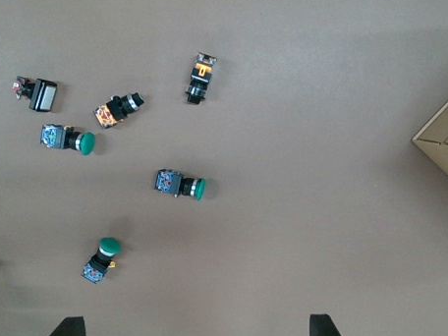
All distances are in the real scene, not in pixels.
Compute the norm of the vector from point x=241, y=15 to point x=417, y=306. -> 0.59 meters.
What's the z-distance of point x=432, y=30 from the camera? -> 0.60 meters.
Need depth of point x=393, y=261 from the camera. -> 0.66 meters.
Estimate the camera's range to point x=417, y=306. -> 0.67 meters.
Distance, point x=393, y=261 to point x=35, y=170? -> 0.64 meters.
How far away does point x=35, y=170 sit from the point where this was shot? -> 0.65 meters.
Depth of point x=274, y=80 from the viewer? -> 0.62 meters.
